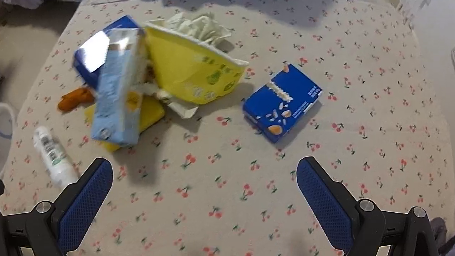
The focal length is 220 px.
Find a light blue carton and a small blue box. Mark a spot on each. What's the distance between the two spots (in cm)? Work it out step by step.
Light blue carton: pixel (119, 95), depth ≈ 19.5 cm
Small blue box: pixel (282, 107), depth ≈ 24.4 cm
Offset in the image plane ≈ 16.9 cm
Depth offset = 24.4 - 19.5 = 4.9 cm
Distance = √(offset in the image plane² + depth offset²) = √(16.9² + 4.9²) = 17.6 cm
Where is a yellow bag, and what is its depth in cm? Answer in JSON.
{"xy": [195, 69], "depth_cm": 24.2}
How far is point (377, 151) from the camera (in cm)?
22.3
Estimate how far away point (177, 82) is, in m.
0.248
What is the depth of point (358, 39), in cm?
31.6
